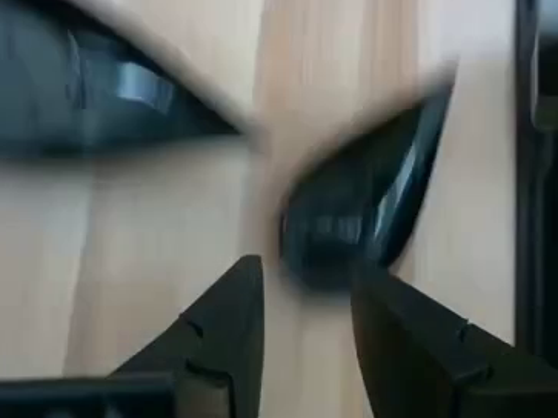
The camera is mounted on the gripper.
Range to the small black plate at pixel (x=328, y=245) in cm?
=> 17.0 cm
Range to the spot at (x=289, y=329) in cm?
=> 19.0 cm
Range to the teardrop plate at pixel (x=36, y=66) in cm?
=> 13.4 cm
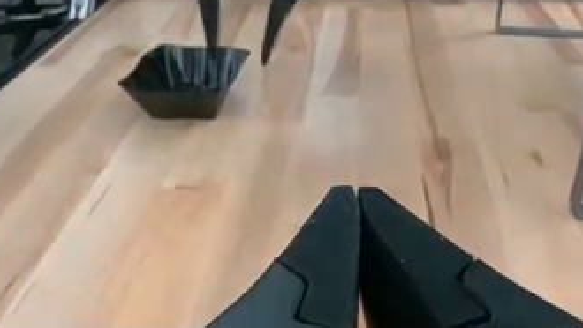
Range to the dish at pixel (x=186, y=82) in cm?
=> 47.9 cm
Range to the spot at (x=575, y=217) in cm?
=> 36.1 cm
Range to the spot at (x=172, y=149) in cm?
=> 43.7 cm
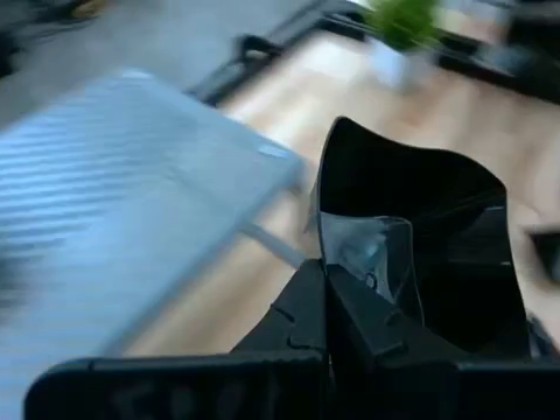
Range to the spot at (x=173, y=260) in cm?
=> 22.6 cm
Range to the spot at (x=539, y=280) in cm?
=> 36.7 cm
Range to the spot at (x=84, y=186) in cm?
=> 26.1 cm
